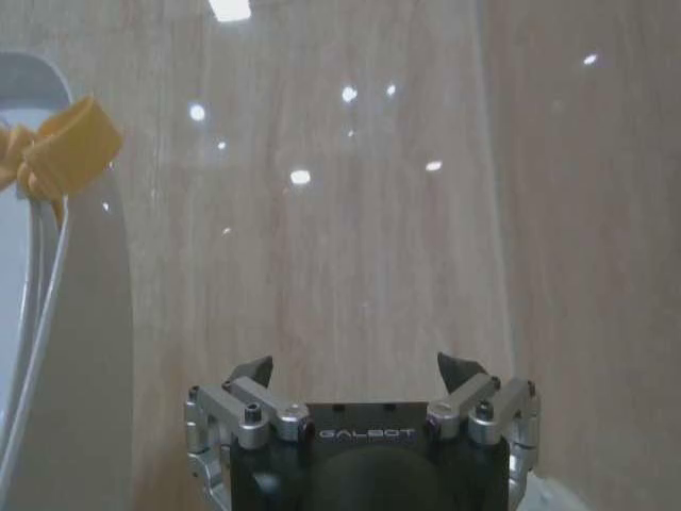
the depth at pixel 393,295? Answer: Close to 20 inches.
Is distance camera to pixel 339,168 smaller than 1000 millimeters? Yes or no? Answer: yes
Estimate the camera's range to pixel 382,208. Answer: About 21 inches.
